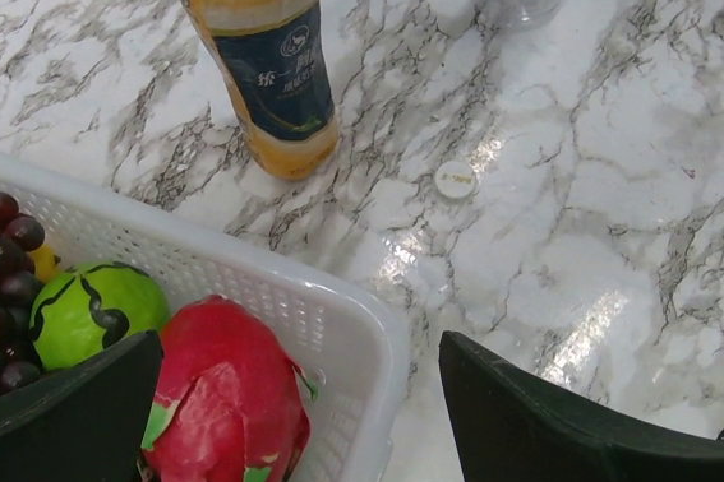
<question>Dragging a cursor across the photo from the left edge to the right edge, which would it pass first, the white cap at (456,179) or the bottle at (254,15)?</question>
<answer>The bottle</answer>
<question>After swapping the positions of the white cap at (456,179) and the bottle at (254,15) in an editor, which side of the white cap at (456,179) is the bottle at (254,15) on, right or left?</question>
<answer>Right</answer>
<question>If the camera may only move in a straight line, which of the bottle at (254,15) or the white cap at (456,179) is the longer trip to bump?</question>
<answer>The white cap</answer>
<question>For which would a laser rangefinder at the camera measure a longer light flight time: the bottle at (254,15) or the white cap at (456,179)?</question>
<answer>The white cap</answer>
